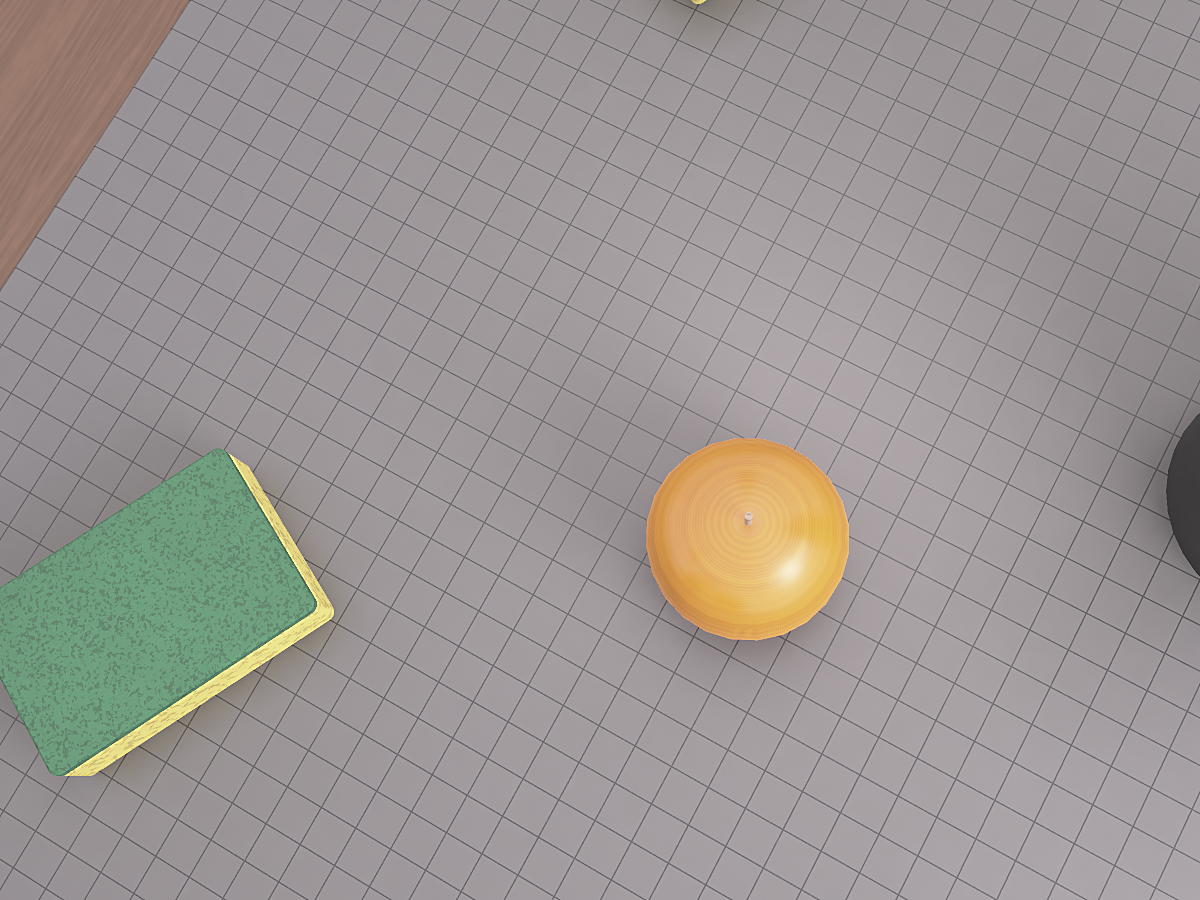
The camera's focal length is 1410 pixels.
From this vantage point, how far off is the sponge seen at (152, 614) in cm? Tell me briefly.
Depth: 49 centimeters.

From this vantage point, how far off is point (301, 574) in cm? Tell me briefly.
Depth: 50 centimeters.

From this vantage point, how far off is point (650, 418) in cm? Tell me briefly.
Depth: 52 centimeters.

From this vantage point, how far off is point (678, 547) in cm? Tell me briefly.
Depth: 45 centimeters.

From this vantage point, how far off is point (1101, 3) in cm? Tell me briefly.
Depth: 54 centimeters.

